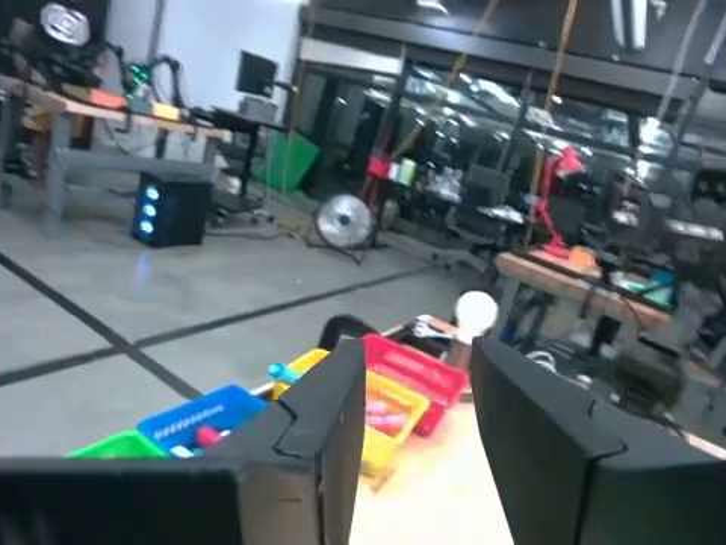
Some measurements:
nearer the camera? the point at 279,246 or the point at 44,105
the point at 44,105
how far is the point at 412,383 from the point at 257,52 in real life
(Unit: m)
approximately 4.69 m
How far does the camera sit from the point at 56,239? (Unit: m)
approximately 3.11 m
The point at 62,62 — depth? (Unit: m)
approximately 3.05 m
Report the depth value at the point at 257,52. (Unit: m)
approximately 4.66 m
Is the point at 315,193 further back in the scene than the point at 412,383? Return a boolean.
true
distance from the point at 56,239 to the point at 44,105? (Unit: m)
approximately 0.80 m
